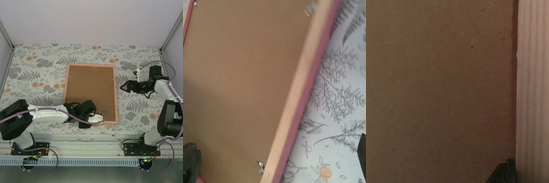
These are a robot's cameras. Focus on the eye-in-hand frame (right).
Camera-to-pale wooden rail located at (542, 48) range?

8.0 cm

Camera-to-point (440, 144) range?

11.7 cm

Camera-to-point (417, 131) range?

12.0 cm

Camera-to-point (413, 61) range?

11.8 cm

